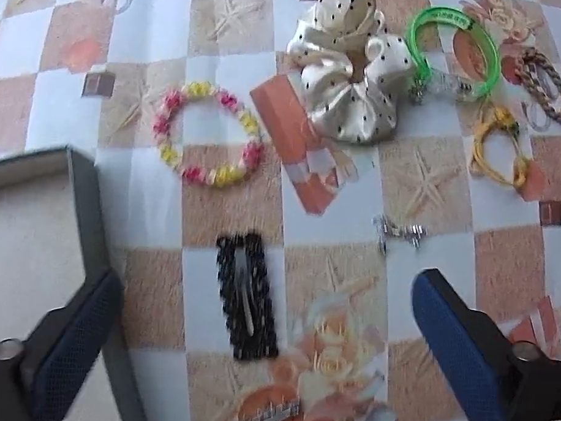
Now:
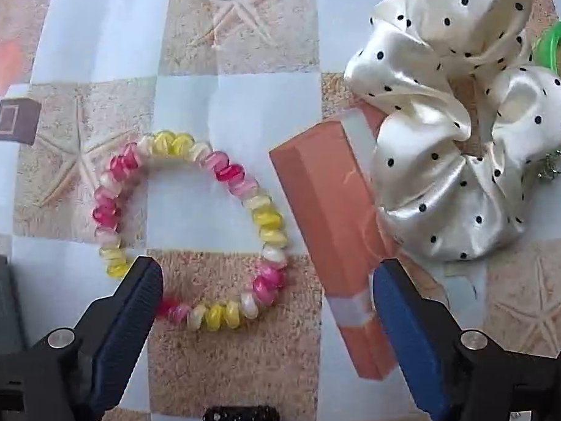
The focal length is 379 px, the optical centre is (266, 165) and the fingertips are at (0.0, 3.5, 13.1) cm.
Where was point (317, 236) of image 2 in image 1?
[276, 131]
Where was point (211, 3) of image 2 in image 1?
[214, 17]
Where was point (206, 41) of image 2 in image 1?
[212, 39]
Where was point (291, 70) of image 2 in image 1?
[259, 51]
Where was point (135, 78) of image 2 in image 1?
[173, 59]
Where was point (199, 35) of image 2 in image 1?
[209, 35]
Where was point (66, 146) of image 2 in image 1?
[133, 96]
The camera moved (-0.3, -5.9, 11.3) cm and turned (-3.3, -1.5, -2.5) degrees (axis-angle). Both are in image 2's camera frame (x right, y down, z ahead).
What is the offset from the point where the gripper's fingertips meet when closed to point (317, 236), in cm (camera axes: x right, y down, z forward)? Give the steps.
In image 1: (276, 131)
Lens distortion: small
Corrected for the turn = (276, 131) rotated by (3.3, 1.5, 2.5) degrees = (288, 110)
Parallax in y = 110 − 236 = -126 px
Pixels from centre = 110 − 165 = -55 px
Depth = (focal length × move down − pixels from centre × move ahead) / parallax = (379 × (-5.9) − (-55) × 11.3) / (-126) = (-2236.1 − (-621.5)) / (-126) = -1614.6 / (-126) = 12.8 cm
Right of the camera = (x − centre x) × depth / focal length = (317 − 266) × 12.8 / 379 = 1.7 cm
Down from the camera = (y − centre y) × depth / focal length = (236 − 165) × 12.8 / 379 = 2.4 cm
Offset = (right, down, depth) − fingertips = (1.7, 2.4, 12.8) − (0.0, 3.5, 13.1) = (1.7, -1.1, -0.3) cm
Would closing now pinch that exact spot? maybe
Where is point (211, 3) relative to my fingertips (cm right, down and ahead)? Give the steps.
In image 1: (214, 17)
Lens distortion: large, but it mostly cancels out here
Corrected for the turn = (214, 17) rotated by (3.3, 1.5, 2.5) degrees = (230, -10)
Parallax in x = 230 − 211 = 19 px
Pixels from centre = 230 − 266 = -36 px
Depth = (focal length × move right − pixels from centre × move ahead) / parallax = (379 × (-0.3) − (-36) × 11.3) / 19 = (-113.7 − (-406.8)) / 19 = 293.1 / 19 = 15.4 cm
Right of the camera ≈ -2.4 cm
Down from the camera ≈ -7.1 cm
Offset = (right, down, depth) − fingertips = (-2.4, -7.1, 15.4) − (0.0, 3.5, 13.1) = (-2.4, -10.6, 2.3) cm
Would closing now pinch that exact spot? no
